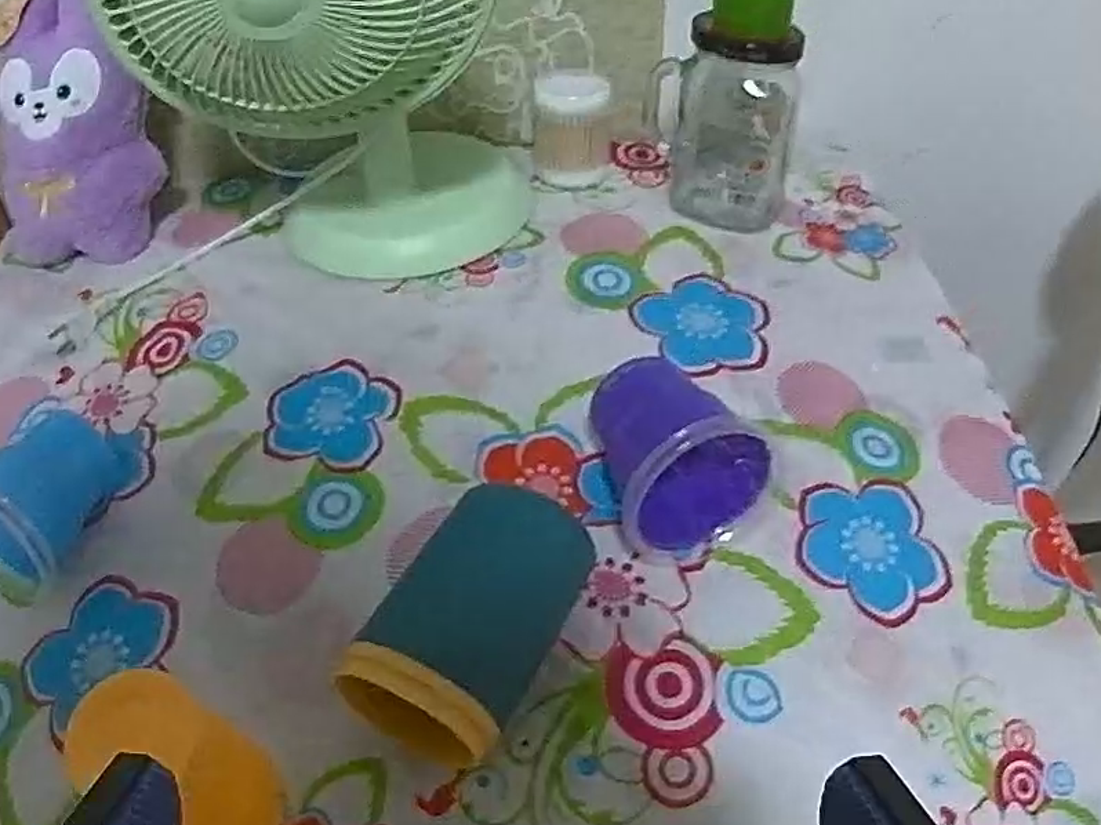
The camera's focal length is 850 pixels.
Input: Do you know how wide the purple cup at (661, 431) is?
(A) 8.9 cm (B) 18.2 cm (C) 37.5 cm
Output: A
Input: Next, the distance between the small container at (570, 101) and the purple cup at (661, 431).
(A) 31.0 cm (B) 55.3 cm (C) 175.9 cm (D) 98.6 cm
Output: A
Input: Order the small container at (570, 101) and the purple cup at (661, 431) by distance to the camera: which is closest?
(A) the purple cup (B) the small container
Output: A
